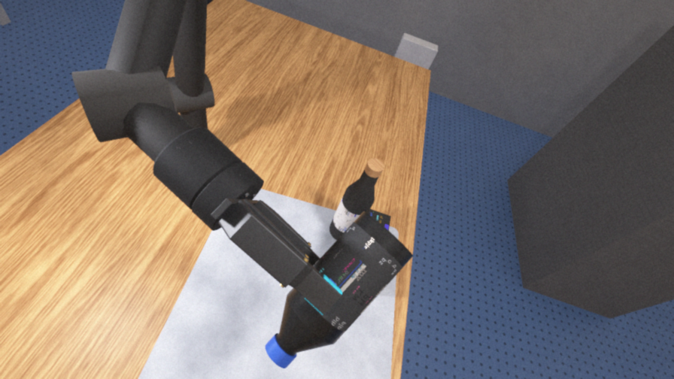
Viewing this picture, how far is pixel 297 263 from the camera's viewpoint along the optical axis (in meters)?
0.26

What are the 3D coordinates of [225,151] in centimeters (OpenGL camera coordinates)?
(-10.7, 3.6, -30.2)

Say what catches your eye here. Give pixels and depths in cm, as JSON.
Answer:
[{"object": "bottle", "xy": [356, 198], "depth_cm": 59.0}]

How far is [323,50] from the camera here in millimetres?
1169

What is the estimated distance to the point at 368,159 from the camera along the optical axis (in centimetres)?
88.5

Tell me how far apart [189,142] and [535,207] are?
2.21 m

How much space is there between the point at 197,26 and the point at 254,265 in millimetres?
422

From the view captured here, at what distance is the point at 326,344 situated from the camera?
0.961 ft

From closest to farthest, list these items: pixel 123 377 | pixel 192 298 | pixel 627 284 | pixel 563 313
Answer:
pixel 123 377
pixel 192 298
pixel 627 284
pixel 563 313

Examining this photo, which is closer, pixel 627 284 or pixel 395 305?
pixel 395 305

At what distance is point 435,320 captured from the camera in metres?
1.61

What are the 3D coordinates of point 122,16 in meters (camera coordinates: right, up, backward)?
(-0.201, 0.162, -0.298)

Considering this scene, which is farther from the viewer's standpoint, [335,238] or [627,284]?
[627,284]

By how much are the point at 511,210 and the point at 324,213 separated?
6.410 feet

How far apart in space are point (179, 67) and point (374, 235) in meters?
0.44

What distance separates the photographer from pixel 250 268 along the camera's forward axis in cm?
62.1

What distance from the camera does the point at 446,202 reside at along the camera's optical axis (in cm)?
212.4

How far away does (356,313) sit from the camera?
0.29 m
